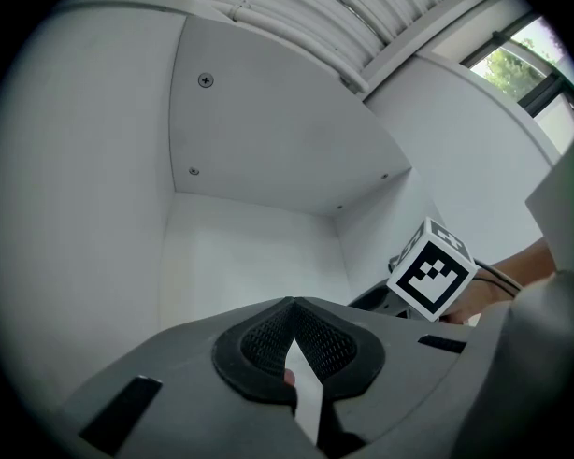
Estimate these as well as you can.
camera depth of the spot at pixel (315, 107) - 4.9 inches
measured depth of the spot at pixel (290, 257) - 10.7 inches
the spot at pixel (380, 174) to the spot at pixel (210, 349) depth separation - 7.5 inches
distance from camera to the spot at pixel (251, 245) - 9.5 inches
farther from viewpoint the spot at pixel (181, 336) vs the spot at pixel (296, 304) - the spot at pixel (296, 304)
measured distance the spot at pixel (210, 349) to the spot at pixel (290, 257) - 9.1 inches
